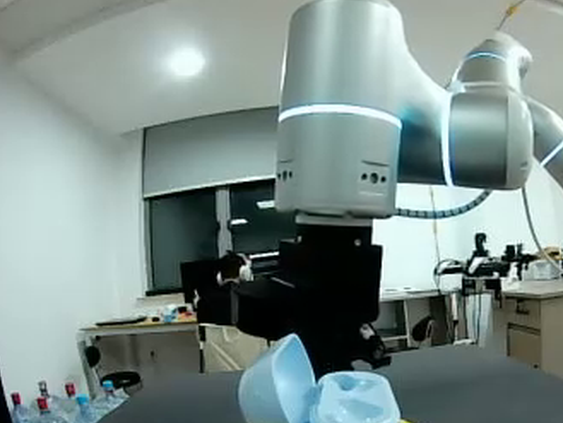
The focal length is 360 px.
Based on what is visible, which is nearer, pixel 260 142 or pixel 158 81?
pixel 158 81

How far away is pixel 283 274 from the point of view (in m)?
0.281

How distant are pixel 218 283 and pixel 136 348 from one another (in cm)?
127.1

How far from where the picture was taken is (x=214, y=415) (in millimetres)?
423

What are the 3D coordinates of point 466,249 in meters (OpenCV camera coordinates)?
(1.498, 0.268, 2.659)

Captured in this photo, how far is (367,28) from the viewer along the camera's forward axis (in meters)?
0.239

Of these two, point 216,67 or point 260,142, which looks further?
point 260,142

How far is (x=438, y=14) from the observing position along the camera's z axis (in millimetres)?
1882

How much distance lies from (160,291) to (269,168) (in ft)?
4.745

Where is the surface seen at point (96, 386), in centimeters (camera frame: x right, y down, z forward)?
(-143.7, 116.8, 219.4)

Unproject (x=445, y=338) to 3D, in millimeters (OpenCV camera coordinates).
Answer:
(1203, 914, 2334)

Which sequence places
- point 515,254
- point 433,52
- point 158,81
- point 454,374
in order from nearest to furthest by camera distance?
point 454,374, point 515,254, point 433,52, point 158,81

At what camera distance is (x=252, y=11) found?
1941 millimetres

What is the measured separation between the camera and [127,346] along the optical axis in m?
2.781

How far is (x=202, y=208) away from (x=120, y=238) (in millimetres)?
835

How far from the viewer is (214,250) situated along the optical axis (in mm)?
3161

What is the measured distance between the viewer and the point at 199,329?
1.844 meters

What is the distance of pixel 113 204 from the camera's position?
3.175 m

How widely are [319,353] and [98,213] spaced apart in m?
3.108

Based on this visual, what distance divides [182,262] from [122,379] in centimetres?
113.0

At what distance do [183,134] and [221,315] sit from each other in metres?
2.098

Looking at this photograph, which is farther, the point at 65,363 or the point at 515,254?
the point at 65,363

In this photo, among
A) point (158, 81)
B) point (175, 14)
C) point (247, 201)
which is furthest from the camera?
point (247, 201)
